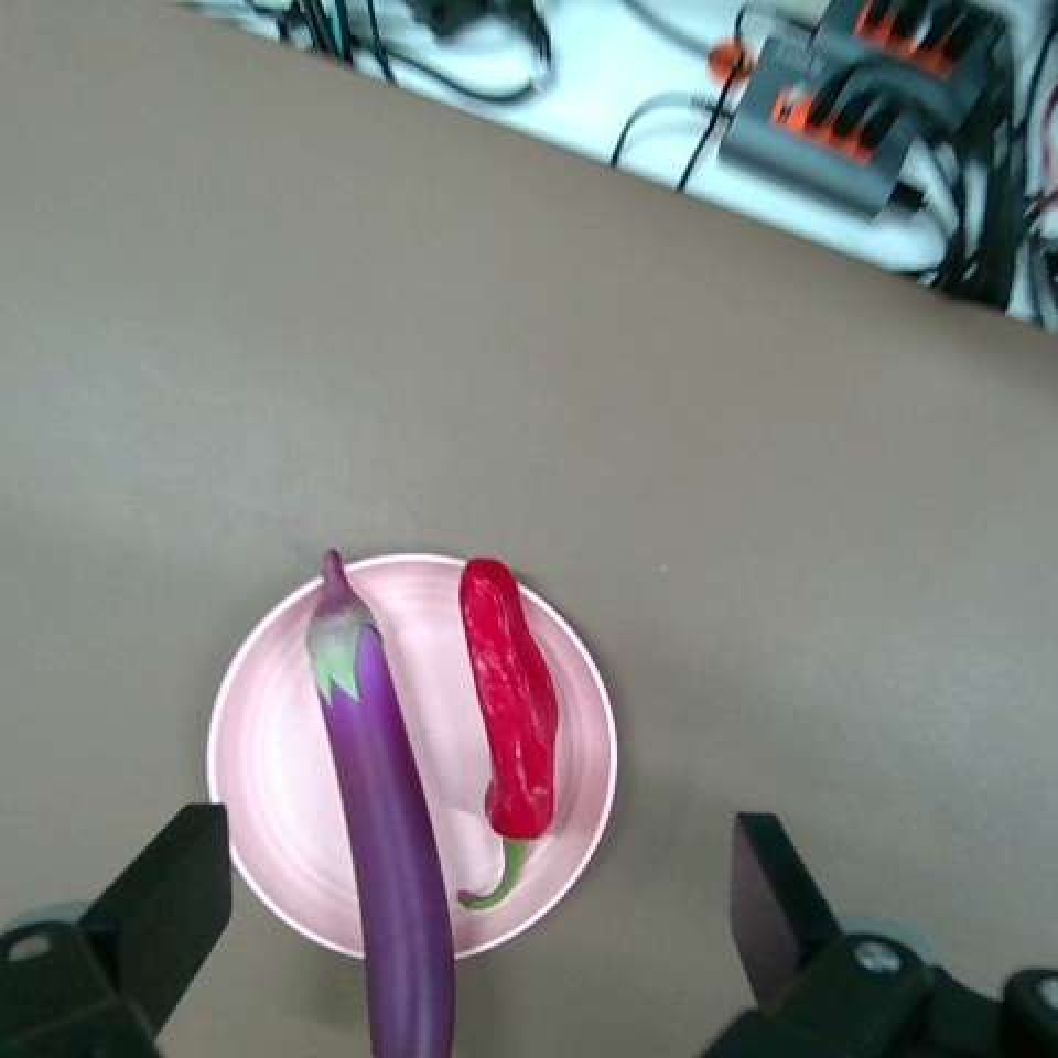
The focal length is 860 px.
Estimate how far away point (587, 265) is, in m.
0.46
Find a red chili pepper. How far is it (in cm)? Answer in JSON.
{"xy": [516, 695], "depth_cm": 39.1}
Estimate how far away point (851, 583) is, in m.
0.46
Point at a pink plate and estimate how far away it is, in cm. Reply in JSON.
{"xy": [267, 750], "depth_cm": 42.9}
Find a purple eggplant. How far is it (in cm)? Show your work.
Position in the image: (404, 902)
Edge pixels: (345, 811), (423, 798)
Span in pixels = √((423 − 345)² + (811 − 798)²) = 79 px
Actual span ≈ 3.6 cm
Depth = focal length × actual span / span in pixels = 860 × 3.6 / 79 = 39.2 cm
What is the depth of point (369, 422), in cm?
44.8
